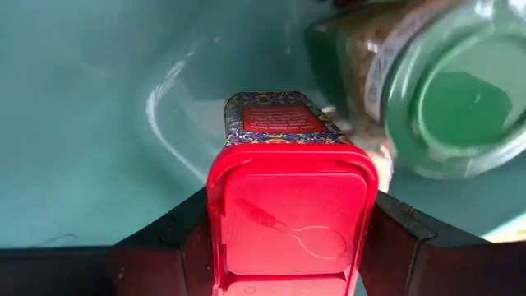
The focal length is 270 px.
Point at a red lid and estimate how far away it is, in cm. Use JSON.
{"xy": [292, 190], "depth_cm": 6.7}
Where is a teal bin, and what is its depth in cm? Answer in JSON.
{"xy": [125, 70], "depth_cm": 16.4}
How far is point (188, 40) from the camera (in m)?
0.16
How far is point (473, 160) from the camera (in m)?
0.07
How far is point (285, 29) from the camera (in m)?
0.15
